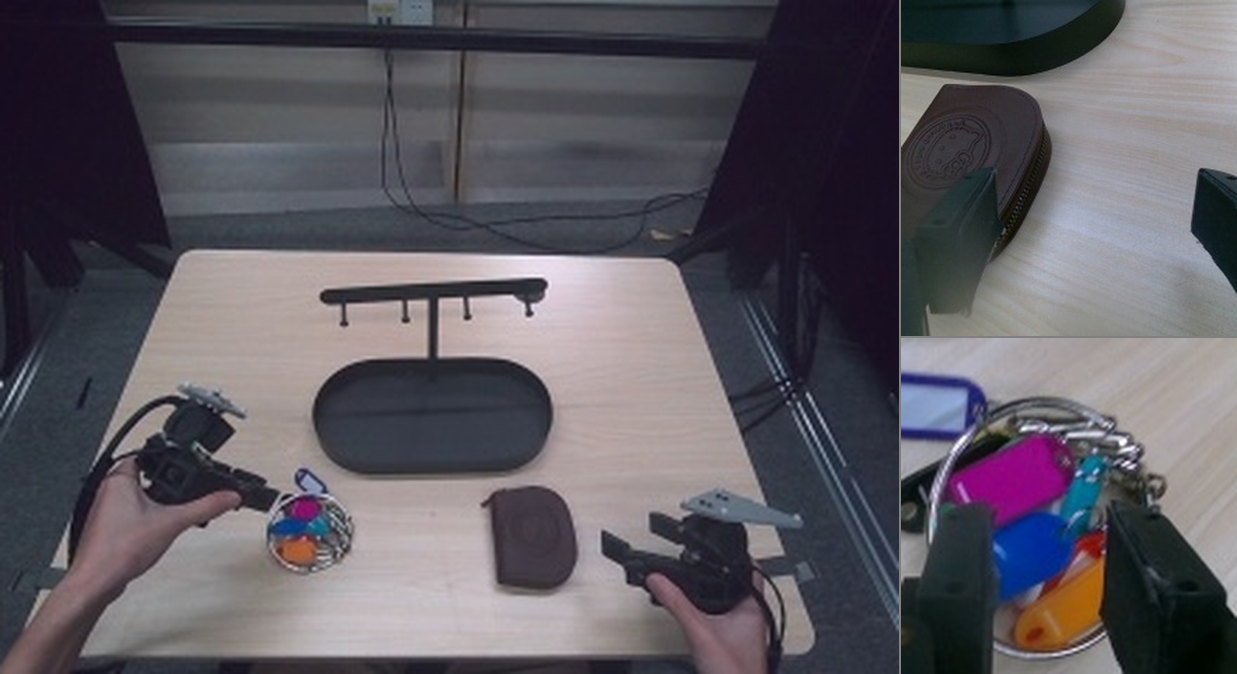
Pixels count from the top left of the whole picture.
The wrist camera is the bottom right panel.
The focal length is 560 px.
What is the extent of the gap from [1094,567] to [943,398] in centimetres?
7.5

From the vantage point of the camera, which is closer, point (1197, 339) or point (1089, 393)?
point (1089, 393)

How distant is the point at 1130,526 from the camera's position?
0.321ft

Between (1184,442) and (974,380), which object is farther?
(1184,442)

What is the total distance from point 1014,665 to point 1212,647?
0.118m

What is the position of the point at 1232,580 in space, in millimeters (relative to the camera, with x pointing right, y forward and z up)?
(63, 226, -29)

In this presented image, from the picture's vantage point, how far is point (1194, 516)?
224 millimetres

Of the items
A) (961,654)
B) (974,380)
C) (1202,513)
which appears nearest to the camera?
(961,654)

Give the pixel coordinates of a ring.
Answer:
(935, 493)

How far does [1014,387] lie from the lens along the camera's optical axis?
0.203m

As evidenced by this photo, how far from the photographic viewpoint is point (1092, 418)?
19.6 cm

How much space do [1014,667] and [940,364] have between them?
10.8cm

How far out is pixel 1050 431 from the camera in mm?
181

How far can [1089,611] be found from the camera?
0.601ft

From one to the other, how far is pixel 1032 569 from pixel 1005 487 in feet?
0.087

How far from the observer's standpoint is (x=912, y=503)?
172 mm

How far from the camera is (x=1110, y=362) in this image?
221 mm

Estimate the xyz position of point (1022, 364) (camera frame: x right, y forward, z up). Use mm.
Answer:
(-18, 206, 52)
